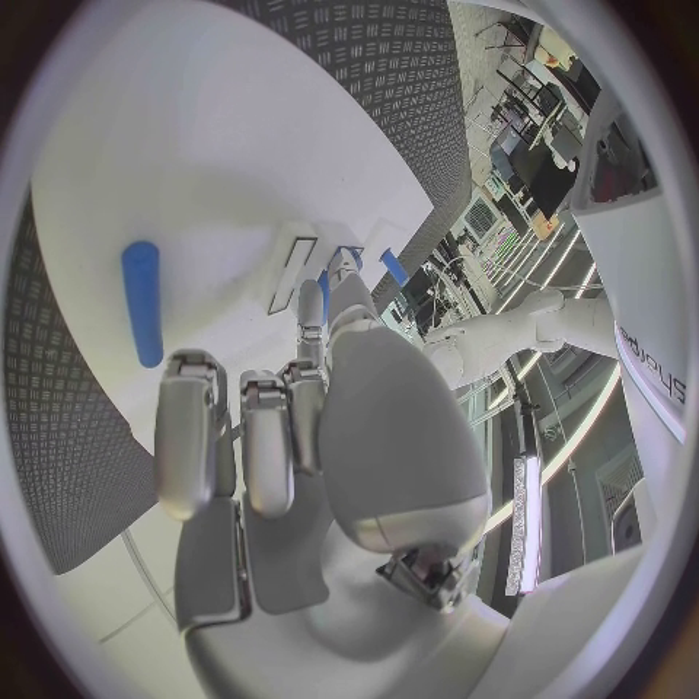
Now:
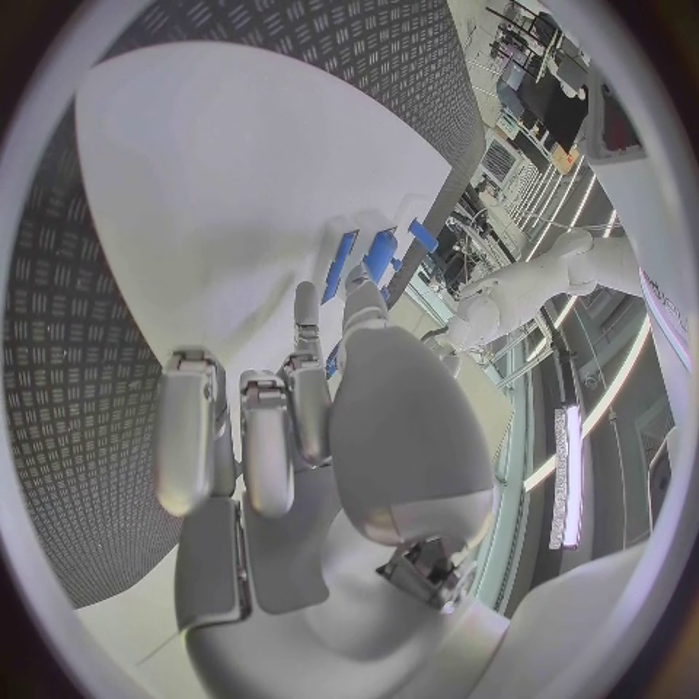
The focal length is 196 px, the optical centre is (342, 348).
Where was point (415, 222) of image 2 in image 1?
[389, 252]
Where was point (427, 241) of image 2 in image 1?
[400, 277]
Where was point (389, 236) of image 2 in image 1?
[354, 256]
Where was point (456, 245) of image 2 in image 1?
[430, 289]
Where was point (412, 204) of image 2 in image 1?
[386, 231]
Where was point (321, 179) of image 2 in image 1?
[278, 169]
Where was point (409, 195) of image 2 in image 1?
[384, 221]
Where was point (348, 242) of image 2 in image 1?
[303, 249]
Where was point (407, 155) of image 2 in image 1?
[385, 175]
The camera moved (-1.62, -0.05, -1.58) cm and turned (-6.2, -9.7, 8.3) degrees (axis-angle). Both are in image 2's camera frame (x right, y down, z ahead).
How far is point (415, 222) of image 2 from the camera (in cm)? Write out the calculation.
Same point in image 1: (389, 252)
Lens distortion: too large to triangulate
Estimated depth: about 22.9 cm
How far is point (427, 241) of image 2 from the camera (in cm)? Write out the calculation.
Same point in image 1: (400, 277)
Lens distortion: too large to triangulate
Estimated depth: about 22.8 cm
